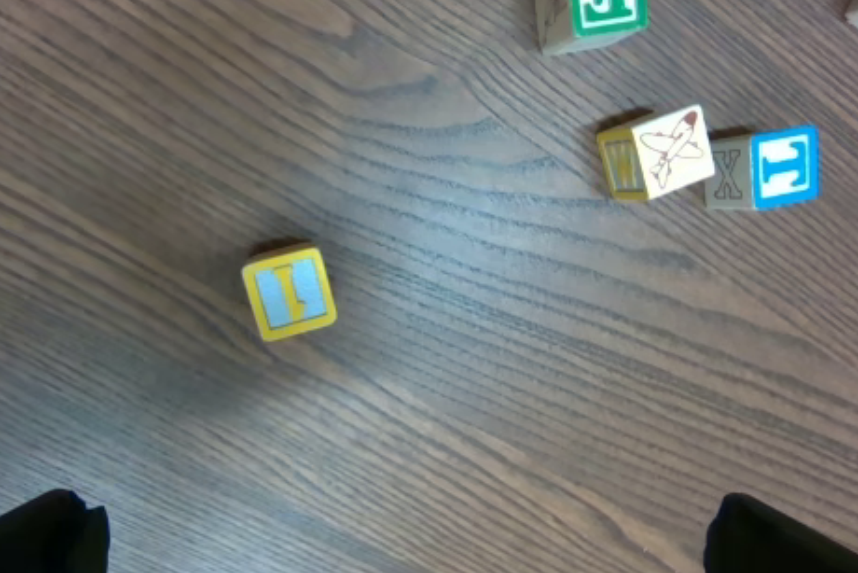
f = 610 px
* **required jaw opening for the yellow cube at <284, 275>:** 0.030 m.
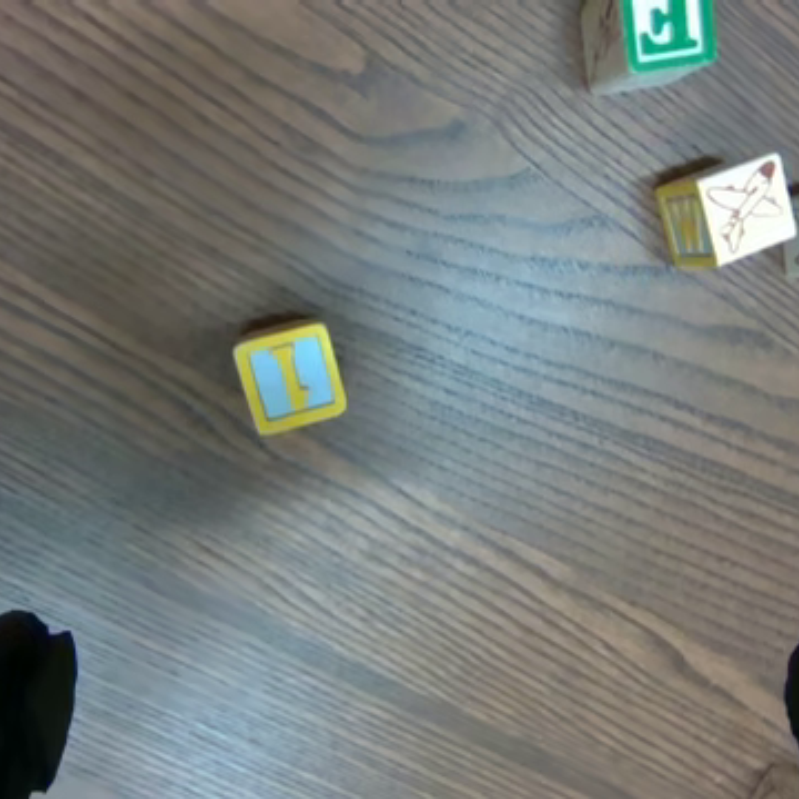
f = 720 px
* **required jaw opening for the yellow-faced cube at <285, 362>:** 0.029 m.
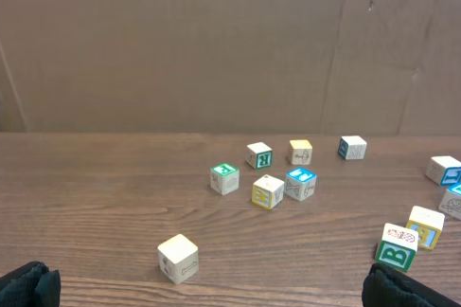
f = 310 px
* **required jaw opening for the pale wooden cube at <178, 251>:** 0.042 m.
